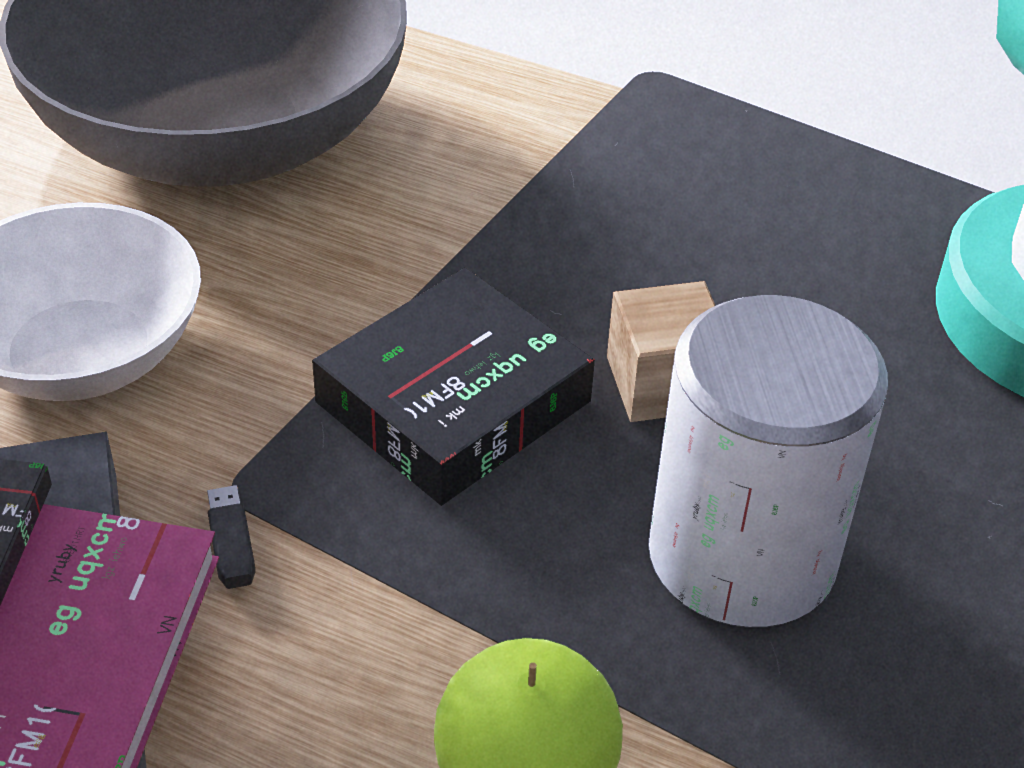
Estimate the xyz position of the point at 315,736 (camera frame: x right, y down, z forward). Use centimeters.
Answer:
(-7.0, 12.6, 58.1)

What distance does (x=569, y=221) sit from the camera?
78.7cm

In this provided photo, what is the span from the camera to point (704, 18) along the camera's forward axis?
233.8cm

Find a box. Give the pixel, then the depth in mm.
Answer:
(453, 383), 669 mm

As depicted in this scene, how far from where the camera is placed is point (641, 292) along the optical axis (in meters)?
0.69

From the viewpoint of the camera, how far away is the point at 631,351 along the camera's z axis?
2.214ft

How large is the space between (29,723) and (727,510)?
0.25m

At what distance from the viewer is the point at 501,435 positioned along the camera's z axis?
0.66 meters

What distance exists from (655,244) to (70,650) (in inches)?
13.80

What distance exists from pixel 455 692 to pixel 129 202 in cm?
35.6

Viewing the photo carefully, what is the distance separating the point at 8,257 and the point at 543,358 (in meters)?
0.24

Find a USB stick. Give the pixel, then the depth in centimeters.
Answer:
(231,537), 63.0 centimeters

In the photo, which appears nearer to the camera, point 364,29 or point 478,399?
point 478,399

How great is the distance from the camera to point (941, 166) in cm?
210.8

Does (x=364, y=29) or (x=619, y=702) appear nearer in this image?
(x=619, y=702)

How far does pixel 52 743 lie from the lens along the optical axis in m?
0.53

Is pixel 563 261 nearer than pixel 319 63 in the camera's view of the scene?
Yes

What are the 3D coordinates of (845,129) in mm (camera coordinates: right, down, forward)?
(442, -337, 2158)

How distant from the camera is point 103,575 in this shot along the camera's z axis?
575mm
